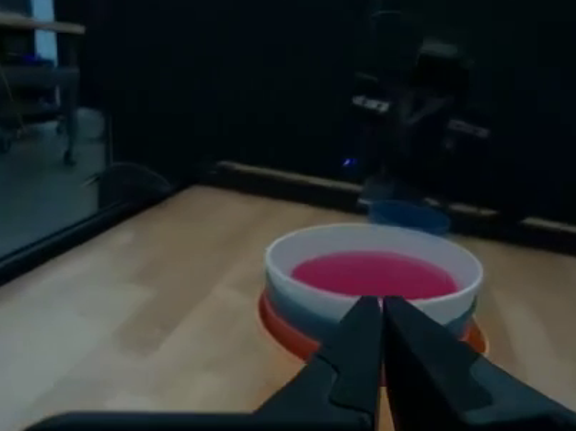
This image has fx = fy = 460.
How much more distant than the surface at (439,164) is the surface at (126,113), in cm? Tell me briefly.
The surface at (126,113) is farther by 53.5 cm.

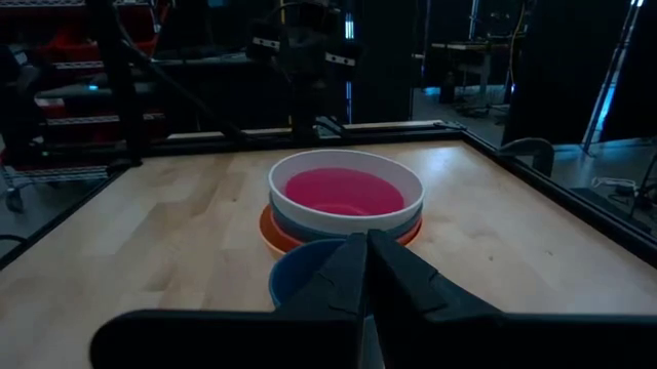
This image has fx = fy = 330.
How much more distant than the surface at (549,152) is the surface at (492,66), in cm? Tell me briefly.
The surface at (492,66) is farther by 406.7 cm.

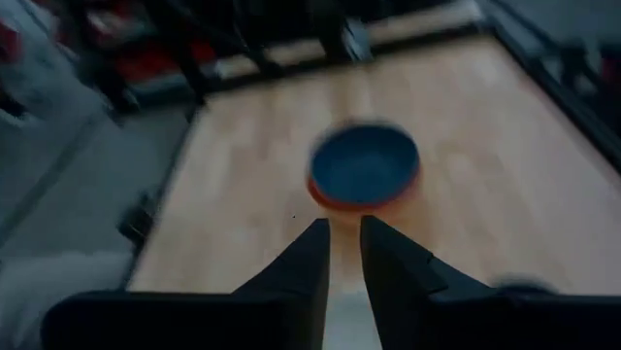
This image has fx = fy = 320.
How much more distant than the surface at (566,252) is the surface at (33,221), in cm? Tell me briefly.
The surface at (33,221) is farther by 144.3 cm.

